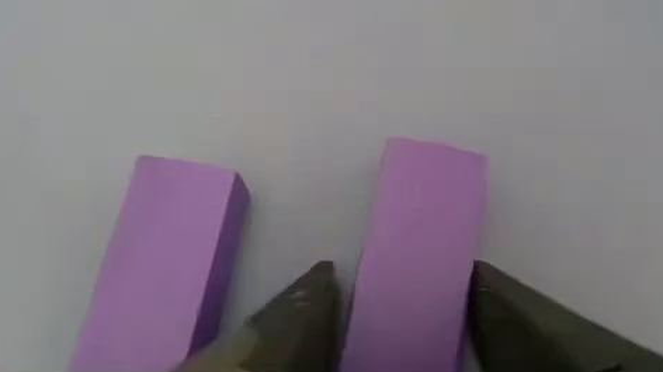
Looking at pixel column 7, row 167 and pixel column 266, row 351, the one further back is pixel column 7, row 167.
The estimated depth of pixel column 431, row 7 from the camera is 0.115m.
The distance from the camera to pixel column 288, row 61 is 0.113m.
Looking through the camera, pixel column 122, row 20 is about 0.120m away.
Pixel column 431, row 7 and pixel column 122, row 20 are 0.078m apart.
